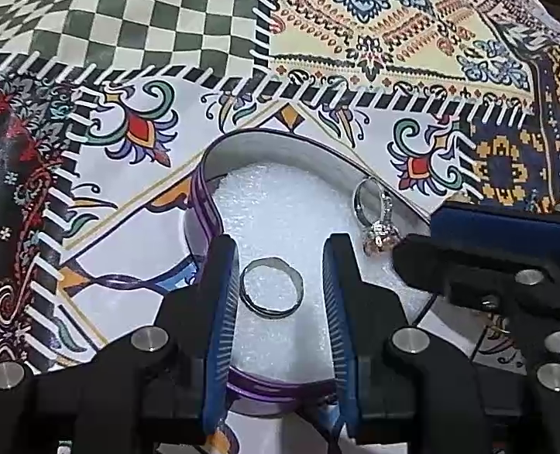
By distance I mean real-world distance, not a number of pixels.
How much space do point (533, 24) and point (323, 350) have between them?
0.51 meters

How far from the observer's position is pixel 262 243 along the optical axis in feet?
0.55

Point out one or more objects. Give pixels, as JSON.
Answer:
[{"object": "plain silver band", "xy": [273, 285]}]

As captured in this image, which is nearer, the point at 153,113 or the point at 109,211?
the point at 109,211

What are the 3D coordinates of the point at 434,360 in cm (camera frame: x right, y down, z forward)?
(2.7, 2.4, 7.8)

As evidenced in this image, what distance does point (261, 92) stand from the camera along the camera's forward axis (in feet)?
0.74

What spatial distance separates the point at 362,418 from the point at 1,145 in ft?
0.62

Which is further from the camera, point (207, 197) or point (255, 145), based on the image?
point (255, 145)

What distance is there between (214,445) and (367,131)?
0.545ft

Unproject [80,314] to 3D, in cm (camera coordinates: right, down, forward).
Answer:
(-7.0, 3.4, 15.8)

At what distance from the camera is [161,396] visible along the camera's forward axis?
0.07 metres

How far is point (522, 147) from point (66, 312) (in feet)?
0.83

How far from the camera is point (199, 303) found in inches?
3.72

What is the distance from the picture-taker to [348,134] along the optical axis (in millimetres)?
234

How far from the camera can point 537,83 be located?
265 mm

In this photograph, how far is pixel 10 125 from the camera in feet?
0.62

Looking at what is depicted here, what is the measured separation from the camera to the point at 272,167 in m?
0.19

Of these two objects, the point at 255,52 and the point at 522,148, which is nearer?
the point at 255,52
